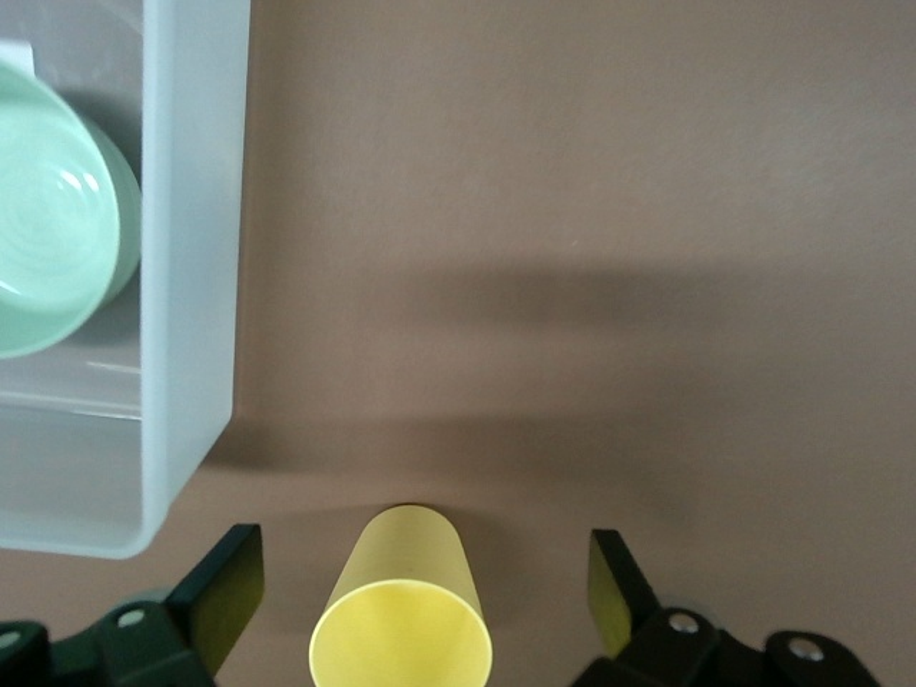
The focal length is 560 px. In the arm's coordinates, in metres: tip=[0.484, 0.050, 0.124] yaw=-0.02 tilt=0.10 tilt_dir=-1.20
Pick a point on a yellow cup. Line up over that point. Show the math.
Yellow cup: at (402, 619)
Going straight down, the gripper lands at: (433, 423)
Gap right in the picture ≈ -0.019 m
Gap up in the picture ≈ -0.100 m
Picture right, in the arm's axes = (cos(yaw), sin(yaw)) = (cos(-0.02), sin(-0.02)) = (1.000, -0.020)
Picture up, in the arm's axes = (-sin(yaw), cos(yaw)) = (0.020, 1.000)
Move = gap right × picture right + gap up × picture up = -0.019 × (1.000, -0.020) + (-0.100) × (0.020, 1.000) = (-0.021, -0.100) m
New position = tip + move = (0.484, 0.050) + (-0.021, -0.100) = (0.463, -0.050) m
Length of the move = √((-0.021)² + (-0.100)²) = 0.102 m
Already lined up (within 0.02 m)? 0.102 ≥ 0.02, so no
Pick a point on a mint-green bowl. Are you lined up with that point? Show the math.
Mint-green bowl: at (67, 185)
Going straight down, the gripper lands at: (433, 423)
Gap right in the picture ≈ -0.165 m
Gap up in the picture ≈ 0.123 m
Picture right, in the arm's axes = (cos(yaw), sin(yaw)) = (cos(-0.02), sin(-0.02)) = (1.000, -0.020)
Picture up, in the arm's axes = (-sin(yaw), cos(yaw)) = (0.020, 1.000)
Move = gap right × picture right + gap up × picture up = -0.165 × (1.000, -0.020) + 0.123 × (0.020, 1.000) = (-0.163, 0.126) m
New position = tip + move = (0.484, 0.050) + (-0.163, 0.126) = (0.321, 0.176) m
Length of the move = √((-0.163)² + 0.126²) = 0.206 m
Lined up (within 0.02 m)? 0.206 ≥ 0.02, so no
